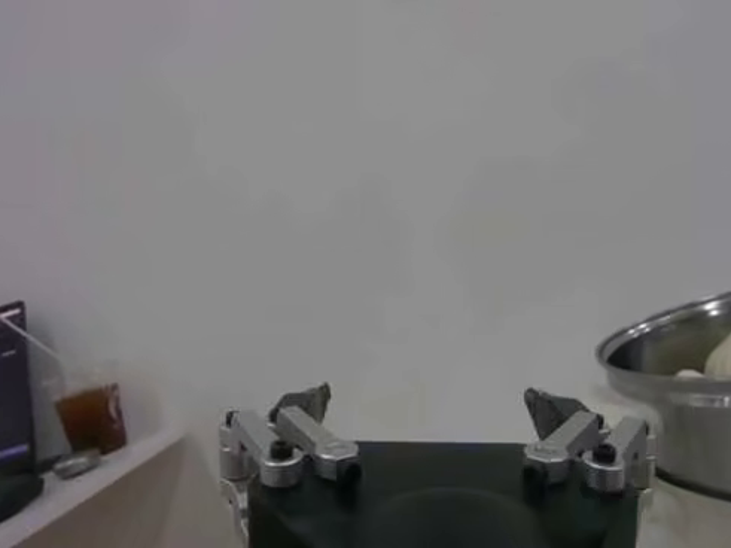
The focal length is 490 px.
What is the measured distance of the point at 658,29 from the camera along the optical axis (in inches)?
24.64

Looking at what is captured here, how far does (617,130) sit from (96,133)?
764mm

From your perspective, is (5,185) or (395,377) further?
(5,185)

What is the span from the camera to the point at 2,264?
80.6cm

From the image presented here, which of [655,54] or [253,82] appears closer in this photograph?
[655,54]

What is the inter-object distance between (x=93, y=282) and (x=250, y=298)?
0.819 feet

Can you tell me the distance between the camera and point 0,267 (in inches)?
31.77

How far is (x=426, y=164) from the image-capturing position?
694 mm

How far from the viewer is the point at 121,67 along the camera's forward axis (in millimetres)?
768

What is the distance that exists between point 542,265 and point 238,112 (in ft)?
1.621

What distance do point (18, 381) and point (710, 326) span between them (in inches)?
36.11

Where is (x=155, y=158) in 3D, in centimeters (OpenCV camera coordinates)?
(-31.2, -17.3, 76.3)

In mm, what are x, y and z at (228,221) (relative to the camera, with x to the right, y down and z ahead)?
(-201, -78, 747)

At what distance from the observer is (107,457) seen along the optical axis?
68.4cm

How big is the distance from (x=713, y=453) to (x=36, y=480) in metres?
0.656

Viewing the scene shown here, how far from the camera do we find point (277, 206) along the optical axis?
734mm

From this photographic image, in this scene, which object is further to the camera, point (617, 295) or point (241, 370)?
point (241, 370)

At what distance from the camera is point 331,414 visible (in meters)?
0.735

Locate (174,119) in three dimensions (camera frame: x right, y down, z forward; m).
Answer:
(-0.281, -0.229, 0.756)

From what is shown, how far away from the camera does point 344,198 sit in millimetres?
716

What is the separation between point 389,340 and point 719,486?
48.1 centimetres
